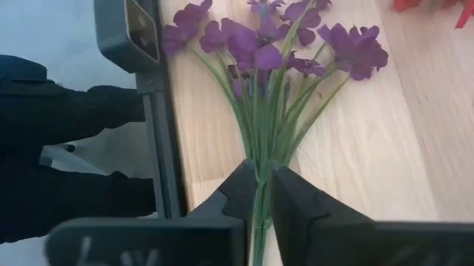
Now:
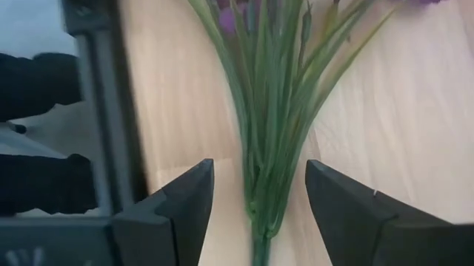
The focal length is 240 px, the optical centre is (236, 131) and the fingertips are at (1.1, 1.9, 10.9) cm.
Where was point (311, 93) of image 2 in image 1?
[291, 133]
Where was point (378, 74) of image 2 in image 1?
[340, 119]
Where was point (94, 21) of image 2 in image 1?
[154, 86]
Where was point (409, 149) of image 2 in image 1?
[363, 169]
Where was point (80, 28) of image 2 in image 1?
[146, 91]
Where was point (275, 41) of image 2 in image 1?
[265, 103]
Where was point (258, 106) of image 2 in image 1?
[256, 142]
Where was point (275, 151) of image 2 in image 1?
[269, 170]
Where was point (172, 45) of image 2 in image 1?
[203, 102]
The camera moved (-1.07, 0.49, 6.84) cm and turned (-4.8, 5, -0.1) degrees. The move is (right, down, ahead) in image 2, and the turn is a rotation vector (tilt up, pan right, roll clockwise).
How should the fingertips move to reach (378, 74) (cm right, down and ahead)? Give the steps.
Match in image 1: (340, 119)
Lens distortion: small
Without the rotation = (340, 119) rotated by (4.8, -5, 0.1) degrees = (317, 100)
Shift in x = 317 - 378 = -61 px
Pixels from centre = 317 - 236 = 81 px
Depth = (focal length × move right - pixels from centre × move ahead) / shift = (240 × (-1.07) - 81 × 6.84) / (-61) = (-256.8 - 554.04) / (-61) = -810.84 / (-61) = 13.3 cm
Right of the camera = (x - centre x) × depth / focal length = (378 - 236) × 13.3 / 240 = 7.9 cm
Down from the camera = (y - centre y) × depth / focal length = (74 - 131) × 13.3 / 240 = -3.2 cm
Offset = (right, down, depth) - fingertips = (7.9, -3.2, 13.3) - (1.1, 1.9, 10.9) = (6.8, -5.1, 2.4) cm
Would the fingertips close on that exact spot? no
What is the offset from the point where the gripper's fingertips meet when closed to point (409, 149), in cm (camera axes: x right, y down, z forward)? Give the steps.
Match in image 1: (363, 169)
Lens distortion: small
Without the rotation = (363, 169) rotated by (4.8, -5, 0.1) degrees = (336, 148)
Shift in x = 336 - 409 = -73 px
Pixels from centre = 336 - 236 = 100 px
Depth = (focal length × move right - pixels from centre × move ahead) / shift = (240 × (-1.07) - 100 × 6.84) / (-73) = (-256.8 - 684) / (-73) = -940.8 / (-73) = 12.9 cm
Right of the camera = (x - centre x) × depth / focal length = (409 - 236) × 12.9 / 240 = 9.3 cm
Down from the camera = (y - centre y) × depth / focal length = (149 - 131) × 12.9 / 240 = 1.0 cm
Offset = (right, down, depth) - fingertips = (9.3, 1.0, 12.9) - (1.1, 1.9, 10.9) = (8.2, -0.9, 2.0) cm
Would the fingertips close on that exact spot? no
